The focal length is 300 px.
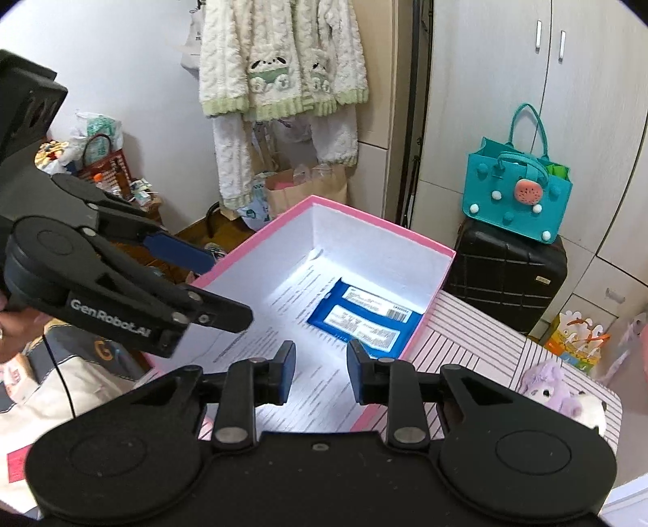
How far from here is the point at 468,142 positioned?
791 mm

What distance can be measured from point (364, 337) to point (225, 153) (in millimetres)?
768

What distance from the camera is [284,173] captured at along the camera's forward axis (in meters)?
1.193

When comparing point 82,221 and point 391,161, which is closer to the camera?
point 82,221

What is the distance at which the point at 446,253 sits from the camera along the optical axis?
323 millimetres

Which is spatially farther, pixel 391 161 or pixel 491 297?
pixel 391 161

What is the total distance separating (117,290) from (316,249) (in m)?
0.369

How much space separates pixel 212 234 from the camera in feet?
5.274

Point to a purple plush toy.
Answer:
(547, 387)

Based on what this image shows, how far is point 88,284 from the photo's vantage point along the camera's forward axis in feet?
0.283

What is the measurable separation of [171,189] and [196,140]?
0.894 ft

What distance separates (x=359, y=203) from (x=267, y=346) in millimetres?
1124

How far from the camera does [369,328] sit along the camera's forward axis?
0.364m

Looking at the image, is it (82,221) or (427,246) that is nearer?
(82,221)

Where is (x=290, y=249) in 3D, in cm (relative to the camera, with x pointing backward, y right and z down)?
(-41.1, -4.0, -4.2)

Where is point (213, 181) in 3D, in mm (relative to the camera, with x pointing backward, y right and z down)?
(-1486, -567, -534)

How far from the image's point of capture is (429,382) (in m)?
0.088

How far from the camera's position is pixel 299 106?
2.644ft
